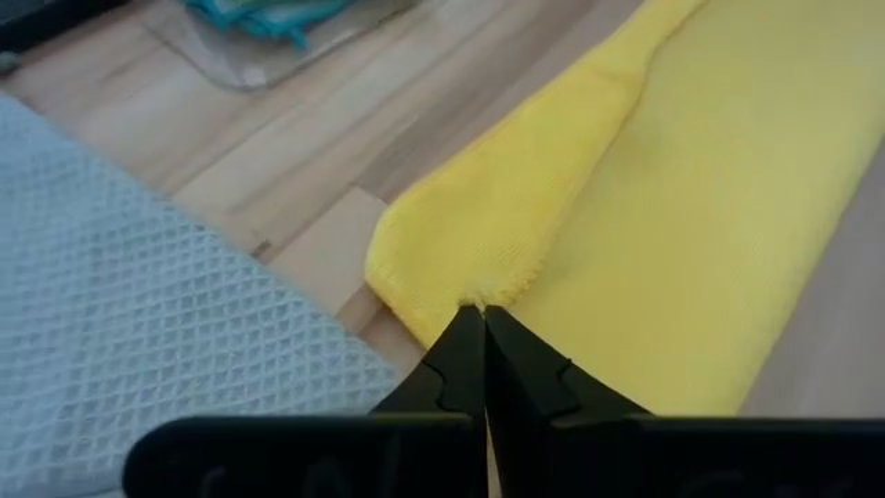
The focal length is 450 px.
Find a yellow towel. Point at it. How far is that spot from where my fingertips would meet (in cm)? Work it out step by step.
Where the fingertips would meet: pixel (487, 331), depth ≈ 11.0 cm
Yellow towel: pixel (631, 215), depth ≈ 21.8 cm
Ahead = object depth − fingertip depth = 21.8 − 11.0 = 10.8 cm
Right of the fingertips ≈ 8.0 cm
Down from the fingertips ≈ -3.8 cm
Total distance = √(ahead² + right² + down²) = √(10.8² + 8.0² + (-3.8)²) = 14.0 cm
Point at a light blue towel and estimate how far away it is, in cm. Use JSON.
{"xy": [158, 332], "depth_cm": 18.2}
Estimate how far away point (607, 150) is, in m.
0.24
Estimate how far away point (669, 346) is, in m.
0.18
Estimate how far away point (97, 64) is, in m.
0.28
